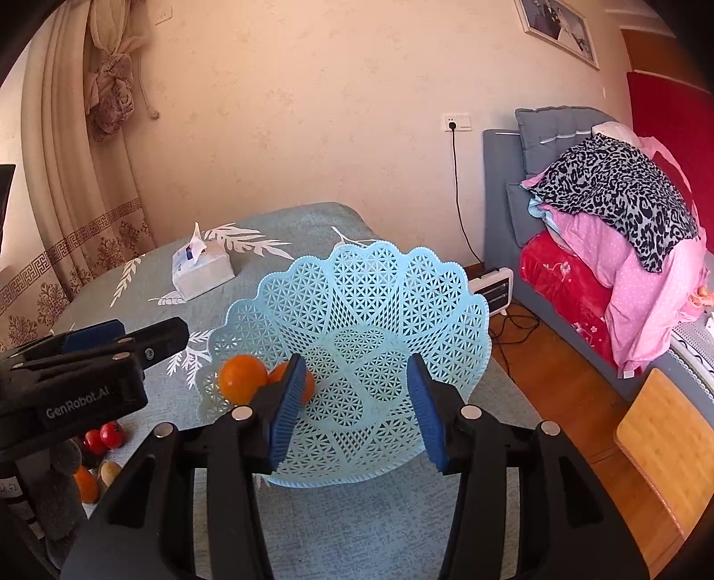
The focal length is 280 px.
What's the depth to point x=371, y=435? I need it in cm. 16.4cm.
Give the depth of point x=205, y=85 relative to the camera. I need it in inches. 30.3in.
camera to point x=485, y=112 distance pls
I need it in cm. 110.1cm.
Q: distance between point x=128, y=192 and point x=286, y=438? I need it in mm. 1300mm.
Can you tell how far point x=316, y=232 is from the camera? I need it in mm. 478mm.
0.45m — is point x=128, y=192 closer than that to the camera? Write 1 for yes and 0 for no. 0
